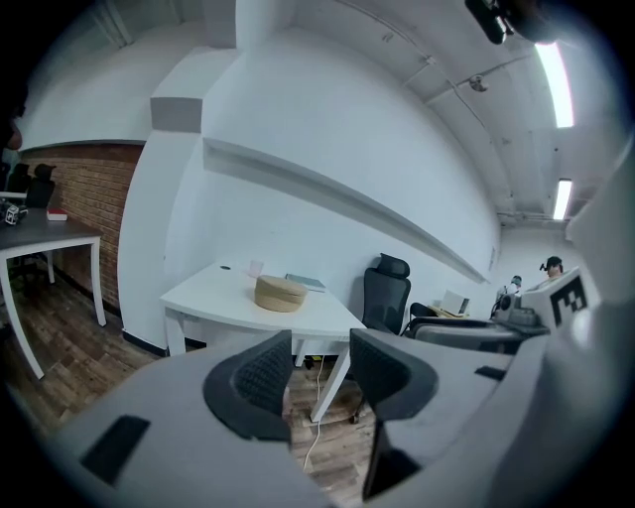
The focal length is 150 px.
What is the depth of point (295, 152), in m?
0.80
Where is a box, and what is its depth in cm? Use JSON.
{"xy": [280, 293], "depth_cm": 54.6}
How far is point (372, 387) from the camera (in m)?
0.07
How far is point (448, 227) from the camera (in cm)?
139.1
